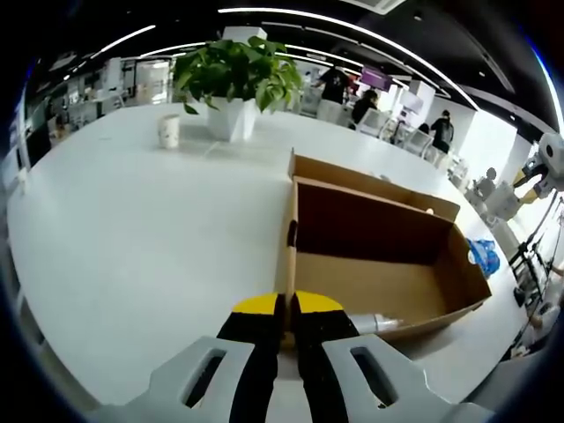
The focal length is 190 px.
Query: Distance of the spot at pixel 248,94 from the lens? Tell me briefly.
Result: The camera is 38.5 cm from the spot at pixel 248,94.
Query: Distance of the spot at pixel 384,66 from the lens? Tell me briefly.
Result: The camera is 425.6 cm from the spot at pixel 384,66.
Query: Distance of the spot at pixel 218,232 from the lens? Tell me briefly.
Result: The camera is 24.2 cm from the spot at pixel 218,232.
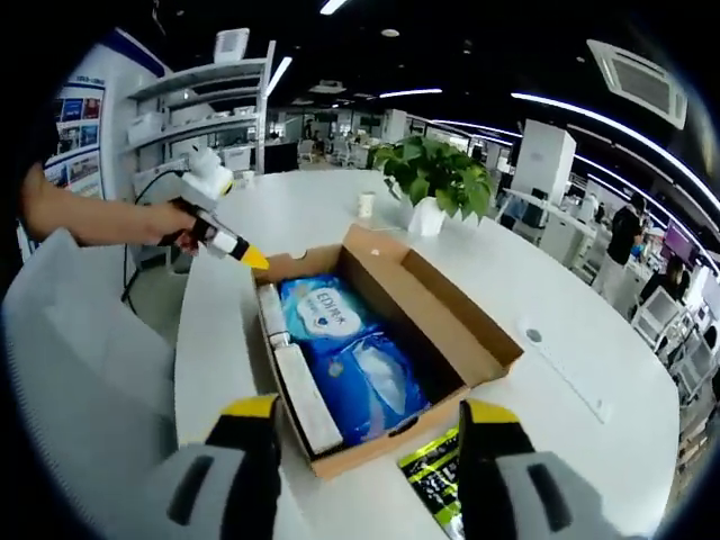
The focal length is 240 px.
Query: Distance of the spot at pixel 350,138 from the lens? Tell me briefly.
Result: The camera is 523.8 cm from the spot at pixel 350,138.
Query: Distance of the spot at pixel 339,419 from the lens? Tell me briefly.
Result: The camera is 19.1 cm from the spot at pixel 339,419.
Query: Distance of the spot at pixel 239,342 from the lens? Tell me briefly.
Result: The camera is 29.8 cm from the spot at pixel 239,342.
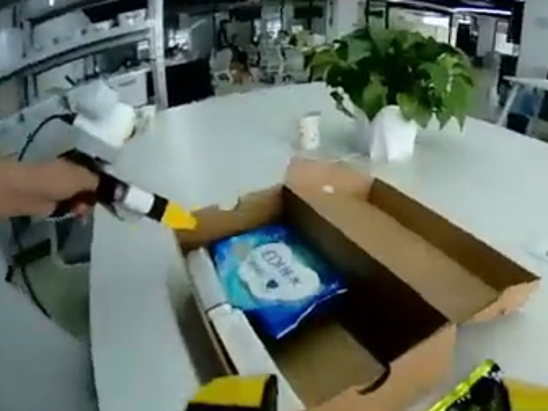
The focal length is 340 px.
Query: Distance of the spot at pixel 110,106 from the lens? Tell me briefly.
Result: The camera is 32.9 cm from the spot at pixel 110,106.
Query: Distance of the spot at pixel 380,400 from the lens? Tell me briefly.
Result: The camera is 20.1 cm from the spot at pixel 380,400.
Query: Distance of the spot at pixel 410,328 from the lens? Tell me briefly.
Result: The camera is 26.1 cm from the spot at pixel 410,328.
